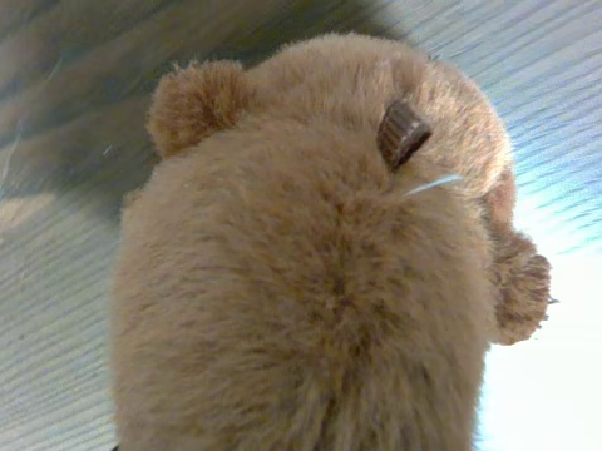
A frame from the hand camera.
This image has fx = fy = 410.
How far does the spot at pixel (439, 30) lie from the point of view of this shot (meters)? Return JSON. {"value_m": 0.110}
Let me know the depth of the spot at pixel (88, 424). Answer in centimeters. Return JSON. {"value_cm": 16.0}
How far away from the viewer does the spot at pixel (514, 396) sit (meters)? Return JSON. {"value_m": 0.153}
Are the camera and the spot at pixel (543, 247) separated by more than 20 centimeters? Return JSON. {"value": false}
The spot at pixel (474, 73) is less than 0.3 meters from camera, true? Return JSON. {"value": true}
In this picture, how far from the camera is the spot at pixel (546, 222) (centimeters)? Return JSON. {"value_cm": 13.0}
